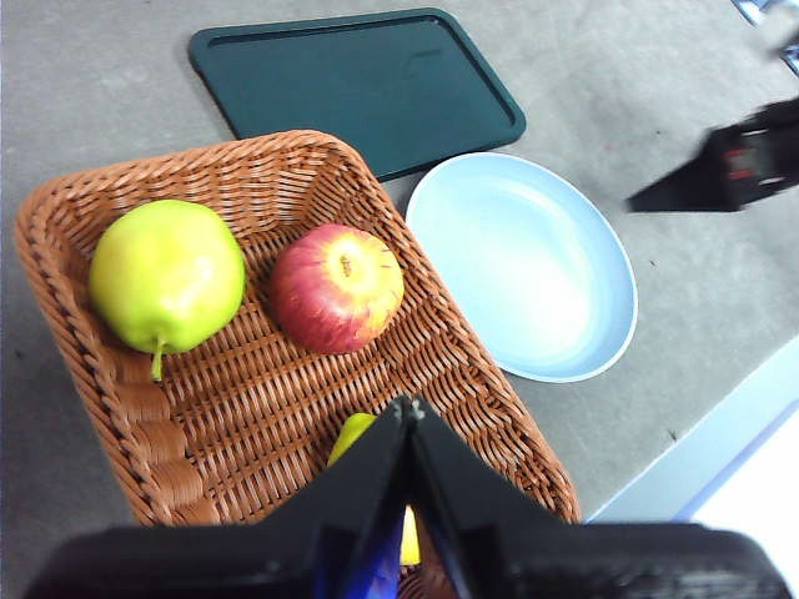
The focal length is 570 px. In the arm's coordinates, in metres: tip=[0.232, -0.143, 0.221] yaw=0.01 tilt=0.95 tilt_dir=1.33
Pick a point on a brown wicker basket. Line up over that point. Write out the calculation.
Brown wicker basket: pixel (215, 443)
Spot straight below the gripper: (277, 548)
Gap right in the picture ≈ -0.042 m
Gap up in the picture ≈ 0.047 m
Picture right, in the arm's axes = (cos(yaw), sin(yaw)) = (cos(0.01), sin(0.01)) = (1.000, 0.010)
Picture up, in the arm's axes = (-sin(yaw), cos(yaw)) = (-0.010, 1.000)
Move = gap right × picture right + gap up × picture up = -0.042 × (1.000, 0.010) + 0.047 × (-0.010, 1.000) = (-0.042, 0.047) m
Target = tip + move = (0.232, -0.143) + (-0.042, 0.047) = (0.190, -0.096) m
Length of the move = √((-0.042)² + 0.047²) = 0.063 m
Lined up before the move (within 0.02 m)? 0.063 ≥ 0.02, so no
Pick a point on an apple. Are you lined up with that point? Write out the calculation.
Apple: pixel (337, 287)
Spot straight below the gripper: (277, 548)
Gap right in the picture ≈ 0.005 m
Gap up in the picture ≈ 0.117 m
Picture right, in the arm's axes = (cos(yaw), sin(yaw)) = (cos(0.01), sin(0.01)) = (1.000, 0.010)
Picture up, in the arm's axes = (-sin(yaw), cos(yaw)) = (-0.010, 1.000)
Move = gap right × picture right + gap up × picture up = 0.005 × (1.000, 0.010) + 0.117 × (-0.010, 1.000) = (0.004, 0.117) m
Target = tip + move = (0.232, -0.143) + (0.004, 0.117) = (0.236, -0.026) m
Length of the move = √(0.004² + 0.117²) = 0.117 m
Lined up (within 0.02 m)? 0.117 ≥ 0.02, so no
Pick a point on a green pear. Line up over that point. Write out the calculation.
Green pear: pixel (167, 280)
Spot straight below the gripper: (277, 548)
Gap right in the picture ≈ -0.076 m
Gap up in the picture ≈ 0.102 m
Picture right, in the arm's axes = (cos(yaw), sin(yaw)) = (cos(0.01), sin(0.01)) = (1.000, 0.010)
Picture up, in the arm's axes = (-sin(yaw), cos(yaw)) = (-0.010, 1.000)
Move = gap right × picture right + gap up × picture up = -0.076 × (1.000, 0.010) + 0.102 × (-0.010, 1.000) = (-0.077, 0.101) m
Target = tip + move = (0.232, -0.143) + (-0.077, 0.101) = (0.155, -0.042) m
Length of the move = √((-0.077)² + 0.101²) = 0.127 m
Lined up before the move (within 0.02 m)? 0.127 ≥ 0.02, so no
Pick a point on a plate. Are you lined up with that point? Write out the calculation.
Plate: pixel (533, 265)
Spot straight below the gripper: (277, 548)
Gap right in the picture ≈ 0.180 m
Gap up in the picture ≈ 0.222 m
Picture right, in the arm's axes = (cos(yaw), sin(yaw)) = (cos(0.01), sin(0.01)) = (1.000, 0.010)
Picture up, in the arm's axes = (-sin(yaw), cos(yaw)) = (-0.010, 1.000)
Move = gap right × picture right + gap up × picture up = 0.180 × (1.000, 0.010) + 0.222 × (-0.010, 1.000) = (0.178, 0.224) m
Target = tip + move = (0.232, -0.143) + (0.178, 0.224) = (0.410, 0.081) m
Length of the move = √(0.178² + 0.224²) = 0.286 m
Lined up (within 0.02 m)? 0.286 ≥ 0.02, so no
